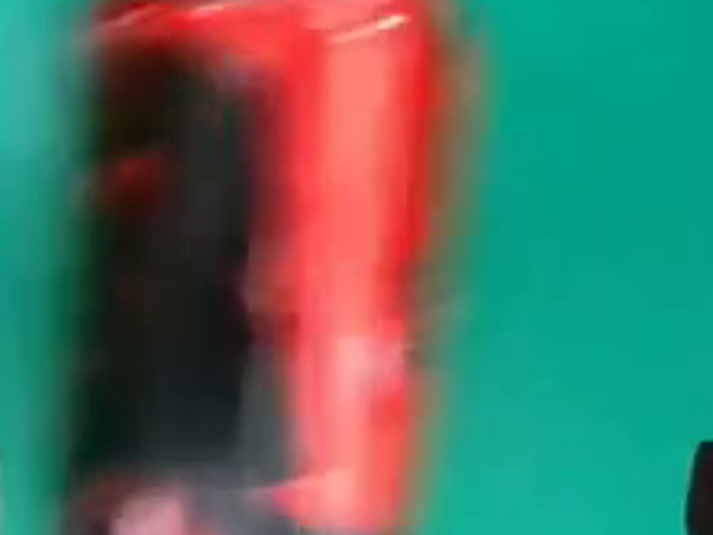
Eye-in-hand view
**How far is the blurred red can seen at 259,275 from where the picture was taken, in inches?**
roughly 6 inches

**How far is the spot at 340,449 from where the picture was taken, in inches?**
roughly 6 inches

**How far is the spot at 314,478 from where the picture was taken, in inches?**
roughly 6 inches

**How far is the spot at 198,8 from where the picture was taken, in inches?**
roughly 6 inches

